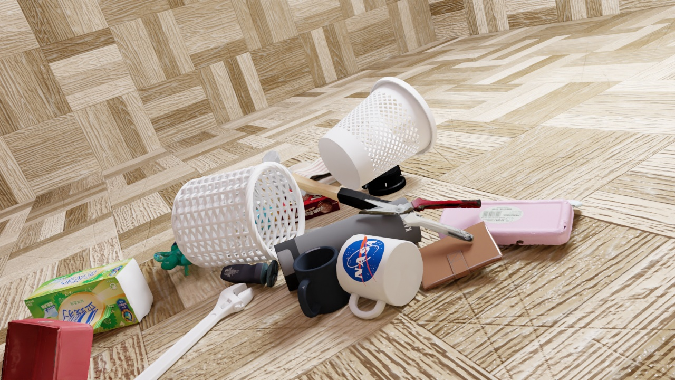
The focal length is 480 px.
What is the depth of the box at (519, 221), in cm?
77.8
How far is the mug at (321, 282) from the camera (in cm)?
72.8
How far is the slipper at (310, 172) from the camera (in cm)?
119.0
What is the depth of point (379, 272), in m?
0.656
